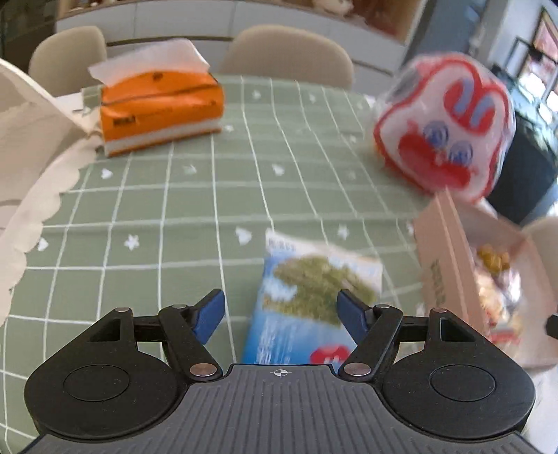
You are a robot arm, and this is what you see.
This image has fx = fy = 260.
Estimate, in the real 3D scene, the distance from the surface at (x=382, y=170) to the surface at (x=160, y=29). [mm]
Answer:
Around 1062 millimetres, point to point.
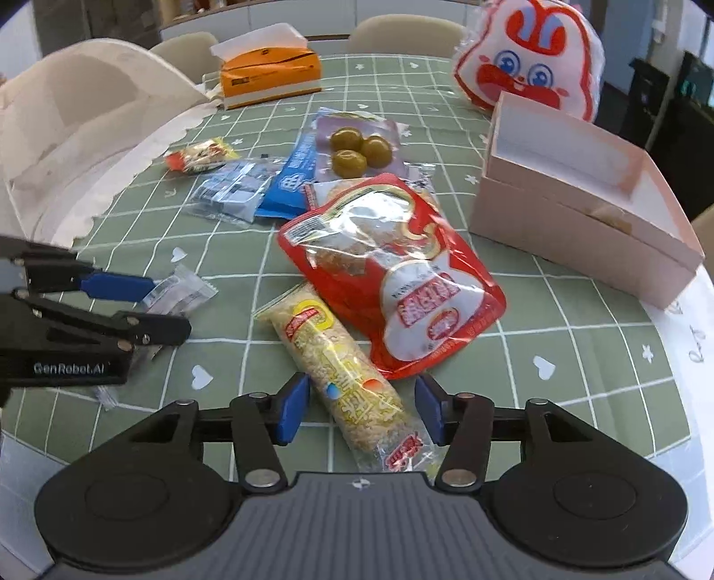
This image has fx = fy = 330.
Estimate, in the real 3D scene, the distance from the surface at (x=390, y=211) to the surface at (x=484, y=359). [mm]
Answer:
Around 105 millimetres, point to point.
